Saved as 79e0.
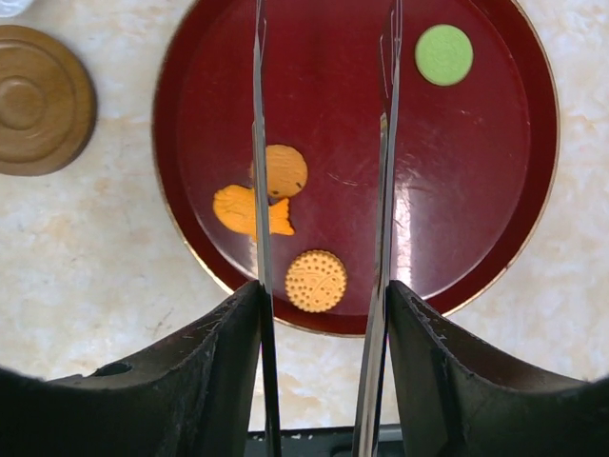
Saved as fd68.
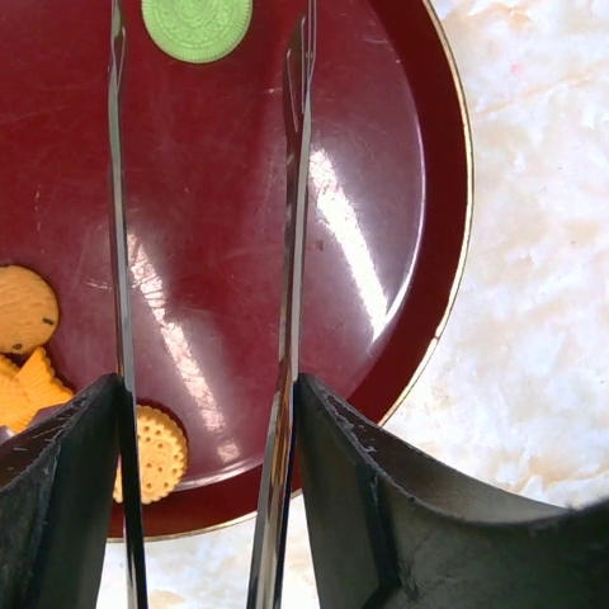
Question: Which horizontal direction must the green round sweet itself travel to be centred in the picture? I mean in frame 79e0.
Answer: Left.

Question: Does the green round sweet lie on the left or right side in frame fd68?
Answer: Left.

